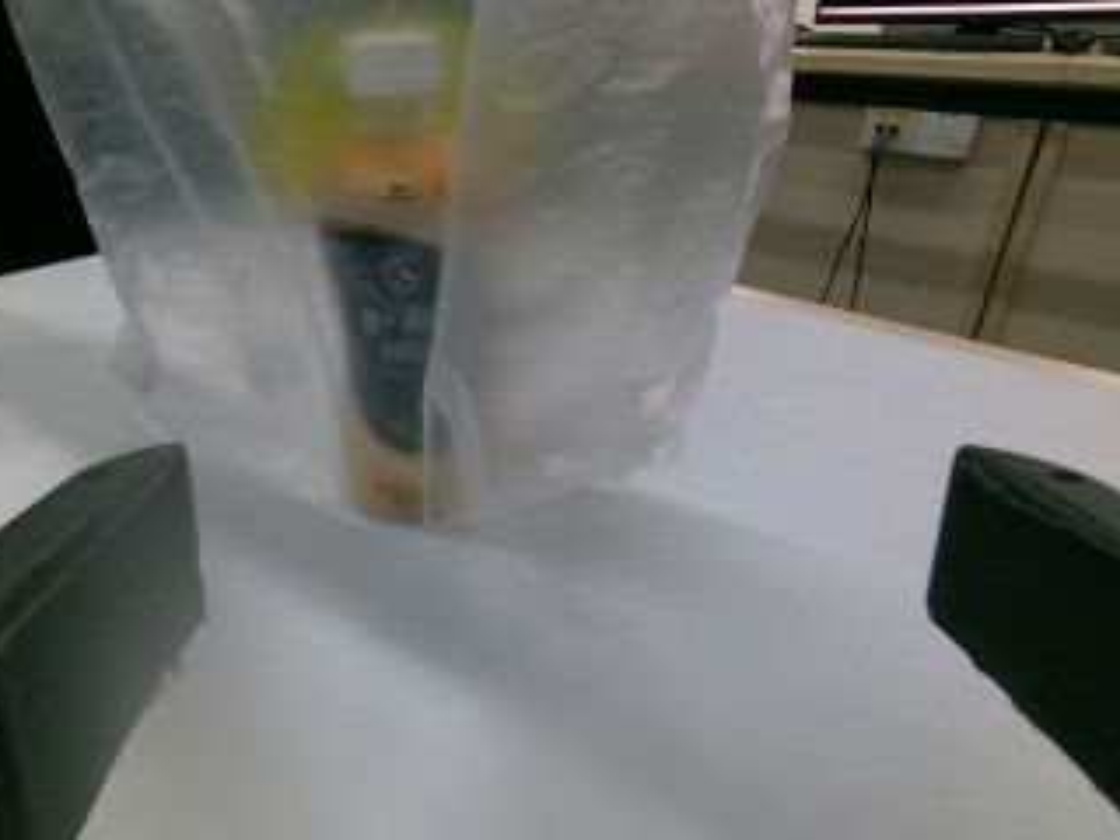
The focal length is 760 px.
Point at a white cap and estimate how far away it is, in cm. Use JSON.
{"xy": [393, 57], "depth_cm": 22.4}
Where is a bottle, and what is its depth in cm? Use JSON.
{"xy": [383, 180], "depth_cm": 23.0}
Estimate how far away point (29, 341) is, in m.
0.440
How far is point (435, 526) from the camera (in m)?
0.283
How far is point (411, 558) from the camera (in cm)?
26.8
